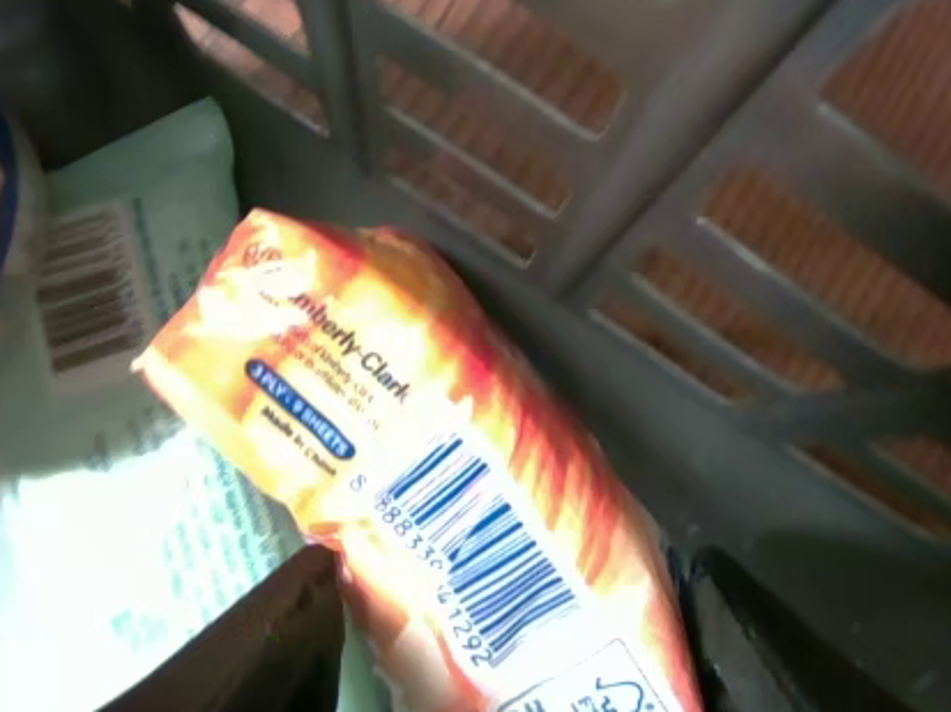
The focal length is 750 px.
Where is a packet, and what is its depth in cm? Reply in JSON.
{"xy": [332, 362], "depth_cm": 7.5}
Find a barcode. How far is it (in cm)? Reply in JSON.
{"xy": [507, 584], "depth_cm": 7.6}
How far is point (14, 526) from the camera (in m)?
0.102
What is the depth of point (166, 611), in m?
0.101
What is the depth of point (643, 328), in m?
0.106
